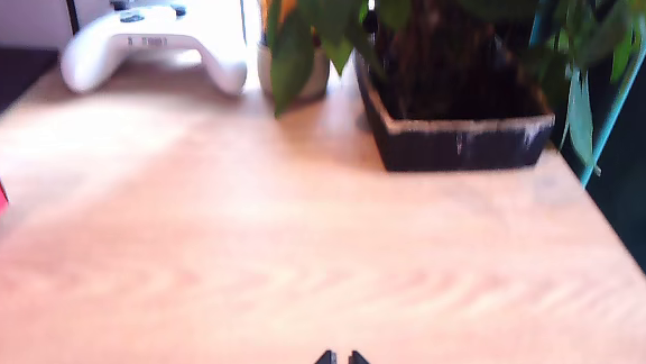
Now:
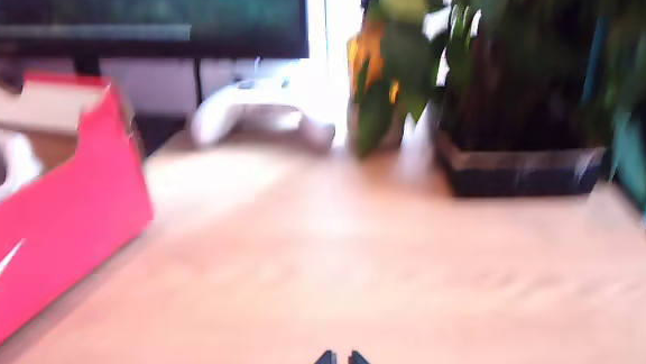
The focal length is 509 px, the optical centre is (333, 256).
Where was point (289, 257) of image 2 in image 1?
[191, 255]
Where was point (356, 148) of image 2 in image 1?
[270, 101]
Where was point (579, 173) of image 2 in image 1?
[525, 145]
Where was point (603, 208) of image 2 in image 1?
[551, 184]
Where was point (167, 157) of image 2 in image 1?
[32, 109]
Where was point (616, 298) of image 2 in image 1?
[567, 300]
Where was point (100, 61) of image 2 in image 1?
out of view
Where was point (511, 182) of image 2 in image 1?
[452, 154]
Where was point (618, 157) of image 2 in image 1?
[568, 124]
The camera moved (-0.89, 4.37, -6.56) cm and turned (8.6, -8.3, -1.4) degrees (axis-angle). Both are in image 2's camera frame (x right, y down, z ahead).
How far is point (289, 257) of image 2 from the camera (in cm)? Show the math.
In image 1: (191, 255)
Lens distortion: small
With the camera's turn undone = (191, 255) rotated by (-8.6, 8.3, 1.4) degrees = (266, 328)
Disparity in y = 328 − 257 = 71 px
Pixels from centre = 328 − 256 = 72 px
Depth = (focal length × move down − pixels from centre × move ahead) / disparity = (509 × 4.37 − 72 × (-6.56)) / 71 = (2224.33 − (-472.32)) / 71 = 2696.65 / 71 = 38.0 cm
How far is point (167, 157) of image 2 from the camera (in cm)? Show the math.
In image 1: (32, 109)
Lens distortion: small
With the camera's turn undone = (32, 109) rotated by (-8.6, 8.3, 1.4) degrees = (134, 190)
Disparity in x = 134 − 167 = -33 px
Pixels from centre = 134 − 333 = -199 px
Depth = (focal length × move right − pixels from centre × move ahead) / disparity = (509 × (-0.89) − (-199) × (-6.56)) / (-33) = (-453.01 − 1305.44) / (-33) = -1758.45 / (-33) = 53.3 cm
